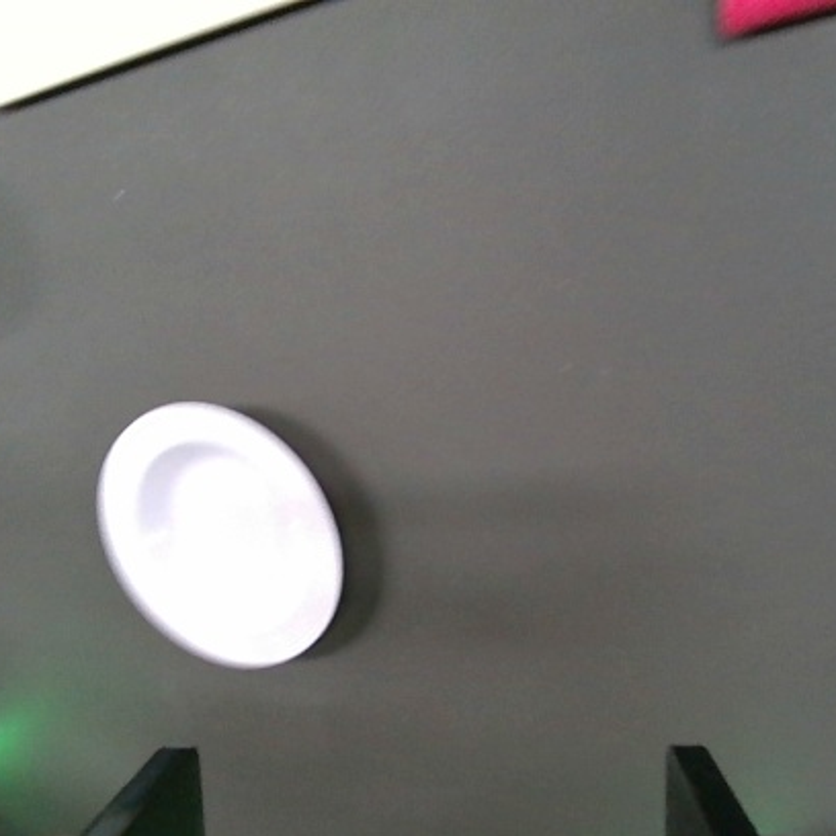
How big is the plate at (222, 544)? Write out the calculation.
Physical size ≈ 21.7 cm
Edge pixels: (141, 416), (298, 652)
Size in pixels = sqrt((298 - 141)^2 + (652 - 416)^2) = 283 px
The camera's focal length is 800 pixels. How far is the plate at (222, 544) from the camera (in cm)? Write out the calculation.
Depth = focal length * physical size / size in pixels = 800 * 21.7 / 283 = 61.3 cm
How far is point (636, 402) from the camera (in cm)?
50.2
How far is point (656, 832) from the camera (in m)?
0.608
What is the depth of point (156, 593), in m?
0.664
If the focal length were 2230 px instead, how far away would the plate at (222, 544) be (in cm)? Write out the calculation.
Depth = focal length * physical size / size in pixels = 2230 * 21.7 / 283 = 171.0 cm
